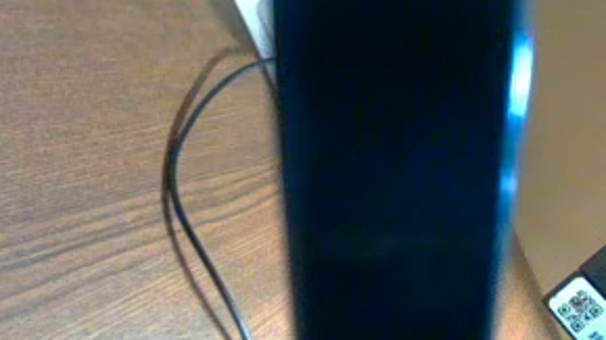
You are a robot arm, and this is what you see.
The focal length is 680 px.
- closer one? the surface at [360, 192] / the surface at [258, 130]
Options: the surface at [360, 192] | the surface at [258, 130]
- the surface at [360, 192]
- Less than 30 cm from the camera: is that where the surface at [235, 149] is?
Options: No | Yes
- No
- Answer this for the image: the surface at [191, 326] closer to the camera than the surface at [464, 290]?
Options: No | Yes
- No
